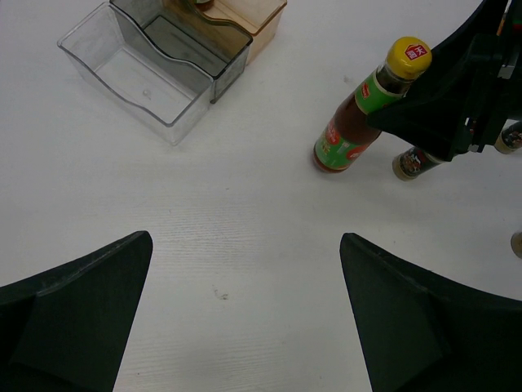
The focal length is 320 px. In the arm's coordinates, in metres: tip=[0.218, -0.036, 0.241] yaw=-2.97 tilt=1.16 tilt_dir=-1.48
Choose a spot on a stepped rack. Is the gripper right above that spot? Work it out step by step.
Stepped rack: at (155, 69)
Going straight down, the gripper lands at: (217, 269)
Error right in the image: about -0.091 m
Error up in the image: about 0.258 m
Image right, in the arm's axes = (cos(yaw), sin(yaw)) = (cos(-2.97), sin(-2.97)) = (-0.985, -0.171)
Image up, in the arm's axes = (-sin(yaw), cos(yaw)) = (0.171, -0.985)
Move = error right * image right + error up * image up = -0.091 * (-0.985, -0.171) + 0.258 * (0.171, -0.985) = (0.134, -0.239) m
Goal = tip + move = (0.218, -0.036) + (0.134, -0.239) = (0.352, -0.275) m
Distance to move = sqrt(0.134^2 + (-0.239)^2) = 0.274 m
Lined up (within 0.02 m)? 0.274 >= 0.02, so no
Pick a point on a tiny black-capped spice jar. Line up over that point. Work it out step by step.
Tiny black-capped spice jar: at (410, 163)
Going straight down, the gripper lands at: (217, 269)
Error right in the image: about 0.245 m
Error up in the image: about 0.134 m
Image right, in the arm's axes = (cos(yaw), sin(yaw)) = (cos(-2.97), sin(-2.97)) = (-0.985, -0.171)
Image up, in the arm's axes = (-sin(yaw), cos(yaw)) = (0.171, -0.985)
Move = error right * image right + error up * image up = 0.245 * (-0.985, -0.171) + 0.134 * (0.171, -0.985) = (-0.218, -0.174) m
Goal = tip + move = (0.218, -0.036) + (-0.218, -0.174) = (0.000, -0.210) m
Distance to move = sqrt((-0.218)^2 + (-0.174)^2) = 0.279 m
Lined up before the move (within 0.02 m)? 0.279 >= 0.02, so no
